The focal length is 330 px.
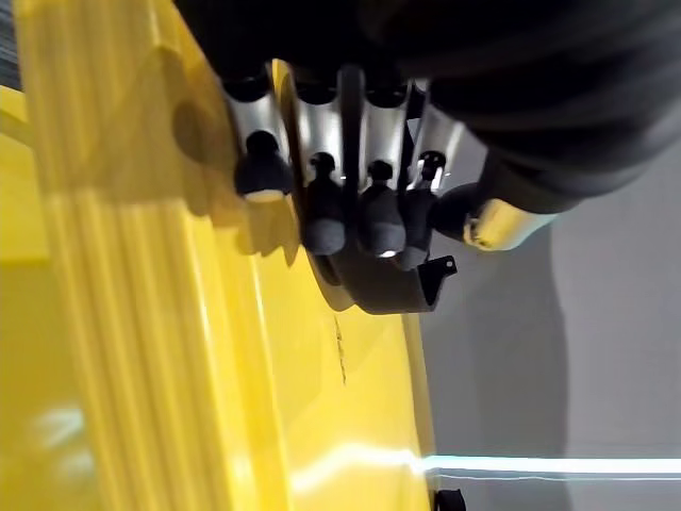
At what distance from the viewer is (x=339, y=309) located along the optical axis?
0.545ft

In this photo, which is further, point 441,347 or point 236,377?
point 441,347

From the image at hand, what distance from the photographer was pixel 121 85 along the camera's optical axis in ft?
0.283

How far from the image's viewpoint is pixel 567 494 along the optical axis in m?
0.646

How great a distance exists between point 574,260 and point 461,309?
0.218 m

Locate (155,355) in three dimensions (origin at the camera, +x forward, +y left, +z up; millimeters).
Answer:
(90, 51, -22)

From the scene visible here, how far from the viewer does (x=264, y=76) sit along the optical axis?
0.078 metres

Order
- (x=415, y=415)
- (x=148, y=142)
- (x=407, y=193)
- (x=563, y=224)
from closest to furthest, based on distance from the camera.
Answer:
(x=148, y=142) < (x=407, y=193) < (x=415, y=415) < (x=563, y=224)

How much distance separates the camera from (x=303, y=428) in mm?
118

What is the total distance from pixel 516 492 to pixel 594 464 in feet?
0.509

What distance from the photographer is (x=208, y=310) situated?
0.083 m

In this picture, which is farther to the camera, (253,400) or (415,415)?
(415,415)

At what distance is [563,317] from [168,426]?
0.702 meters

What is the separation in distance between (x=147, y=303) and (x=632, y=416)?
2.685ft

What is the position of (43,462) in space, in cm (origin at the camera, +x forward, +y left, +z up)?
(19.5, 18.0, -11.2)

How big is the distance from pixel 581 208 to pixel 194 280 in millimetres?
713

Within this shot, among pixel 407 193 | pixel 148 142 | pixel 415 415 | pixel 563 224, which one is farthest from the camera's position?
pixel 563 224

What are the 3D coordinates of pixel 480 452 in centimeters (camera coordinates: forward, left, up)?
(67.8, -27.0, -36.4)

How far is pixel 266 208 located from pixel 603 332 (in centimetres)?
71.9

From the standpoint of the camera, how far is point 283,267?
116 millimetres

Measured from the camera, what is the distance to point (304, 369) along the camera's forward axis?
0.122 metres

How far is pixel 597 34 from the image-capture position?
42 mm

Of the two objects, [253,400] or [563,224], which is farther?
[563,224]
